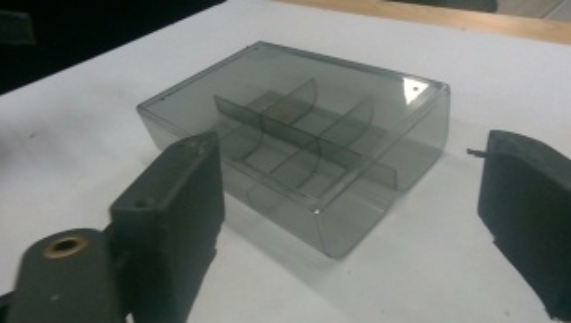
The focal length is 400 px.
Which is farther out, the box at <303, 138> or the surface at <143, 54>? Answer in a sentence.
Checking the box at <303, 138> against the surface at <143, 54>, the farther from the camera turns out to be the surface at <143, 54>.

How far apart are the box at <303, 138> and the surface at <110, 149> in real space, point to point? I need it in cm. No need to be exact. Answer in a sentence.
As the crow flies, the box at <303, 138> to the surface at <110, 149> is 18 cm.

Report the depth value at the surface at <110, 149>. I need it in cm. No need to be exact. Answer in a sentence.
Along the camera's viewing axis, the surface at <110, 149> is 36 cm out.

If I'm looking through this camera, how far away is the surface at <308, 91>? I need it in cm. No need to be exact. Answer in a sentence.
Looking through the camera, the surface at <308, 91> is about 33 cm away.

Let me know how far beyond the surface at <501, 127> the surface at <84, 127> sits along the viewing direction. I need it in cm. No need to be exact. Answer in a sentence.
Compared with the surface at <501, 127>, the surface at <84, 127> is farther from the lens by 13 cm.

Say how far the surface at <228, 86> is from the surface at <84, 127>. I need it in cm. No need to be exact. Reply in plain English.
Straight-line distance, the surface at <228, 86> to the surface at <84, 127>: 16 cm.

